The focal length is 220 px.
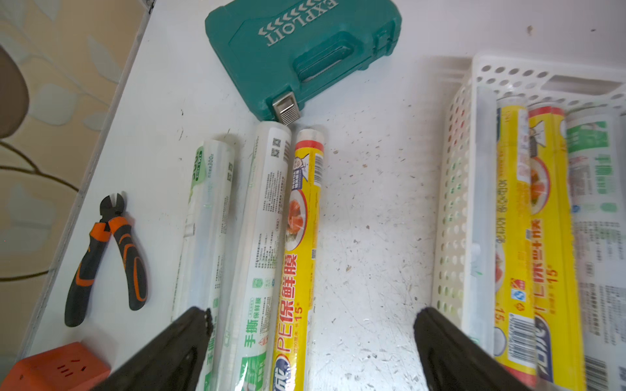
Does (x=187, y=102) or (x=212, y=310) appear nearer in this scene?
(x=212, y=310)

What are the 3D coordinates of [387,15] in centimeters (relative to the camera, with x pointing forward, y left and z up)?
(29.7, -10.3, 22.9)

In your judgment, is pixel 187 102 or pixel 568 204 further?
pixel 187 102

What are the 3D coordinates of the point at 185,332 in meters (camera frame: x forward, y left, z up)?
(0.081, 0.047, -0.048)

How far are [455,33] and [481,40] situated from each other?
0.040 metres

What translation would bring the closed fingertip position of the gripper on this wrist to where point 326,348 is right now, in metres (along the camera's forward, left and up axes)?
(0.159, -0.017, -0.117)

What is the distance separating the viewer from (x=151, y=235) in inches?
12.01

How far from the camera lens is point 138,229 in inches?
12.15

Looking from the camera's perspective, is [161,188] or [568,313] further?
[161,188]

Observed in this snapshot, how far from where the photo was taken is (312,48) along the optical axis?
11.75 inches

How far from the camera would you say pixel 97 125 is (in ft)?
1.325

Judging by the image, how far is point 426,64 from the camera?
1.125ft

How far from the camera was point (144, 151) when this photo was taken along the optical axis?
34.2 centimetres

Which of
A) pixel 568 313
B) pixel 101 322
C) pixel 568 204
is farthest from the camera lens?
pixel 101 322

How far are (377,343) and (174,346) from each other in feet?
0.794

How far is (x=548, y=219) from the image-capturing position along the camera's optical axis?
0.778 feet

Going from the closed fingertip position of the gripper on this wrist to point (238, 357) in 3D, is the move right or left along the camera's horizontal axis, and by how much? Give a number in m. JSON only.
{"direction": "left", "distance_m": 0.074}

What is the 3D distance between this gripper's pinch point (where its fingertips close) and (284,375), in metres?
0.179

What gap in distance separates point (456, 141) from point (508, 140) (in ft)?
0.198

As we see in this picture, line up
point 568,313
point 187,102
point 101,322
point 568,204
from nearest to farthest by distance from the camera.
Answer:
1. point 568,313
2. point 568,204
3. point 101,322
4. point 187,102

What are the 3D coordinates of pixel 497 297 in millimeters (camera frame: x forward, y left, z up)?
(225, -192, -100)

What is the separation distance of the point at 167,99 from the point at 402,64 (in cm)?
38.9

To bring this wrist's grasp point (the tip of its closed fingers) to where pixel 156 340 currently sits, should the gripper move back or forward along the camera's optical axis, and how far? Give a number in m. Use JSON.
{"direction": "back", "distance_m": 0.022}

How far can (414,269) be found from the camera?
0.880ft

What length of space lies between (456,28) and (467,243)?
34.9cm

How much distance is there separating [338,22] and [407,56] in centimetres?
12.6

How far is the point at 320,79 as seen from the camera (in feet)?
0.987
